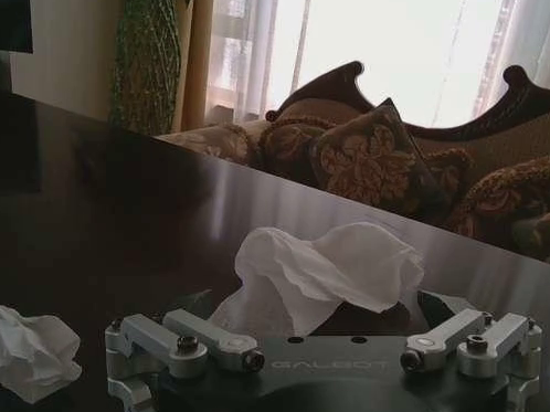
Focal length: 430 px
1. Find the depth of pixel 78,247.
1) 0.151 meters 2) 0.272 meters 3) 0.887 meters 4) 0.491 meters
2)
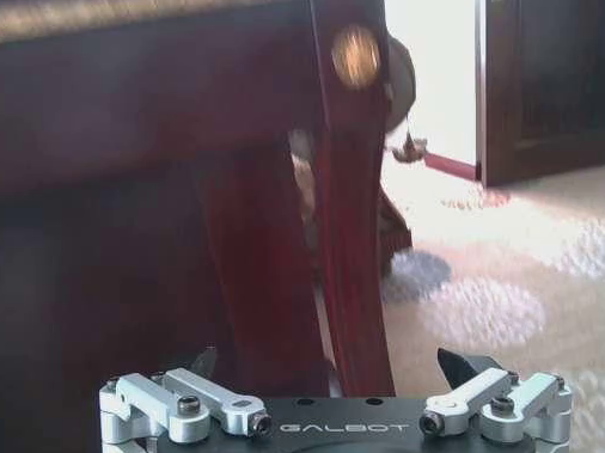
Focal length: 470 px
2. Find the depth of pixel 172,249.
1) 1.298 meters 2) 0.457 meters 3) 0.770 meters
3)
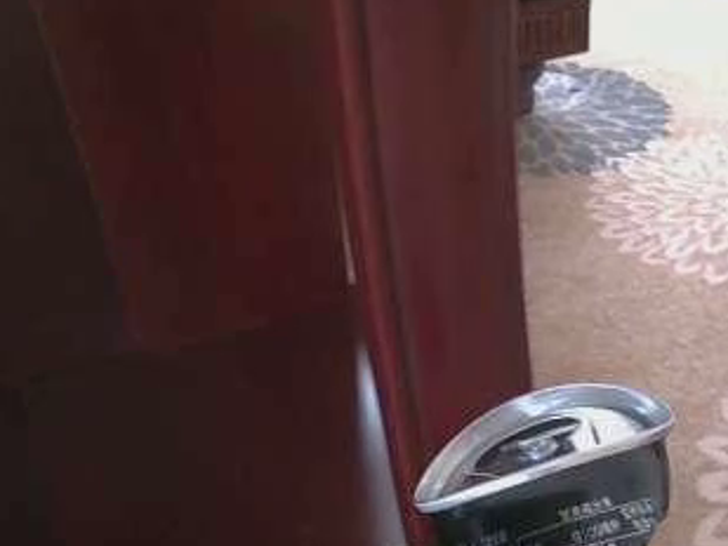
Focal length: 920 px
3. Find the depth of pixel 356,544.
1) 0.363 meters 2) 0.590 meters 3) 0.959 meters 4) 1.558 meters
2)
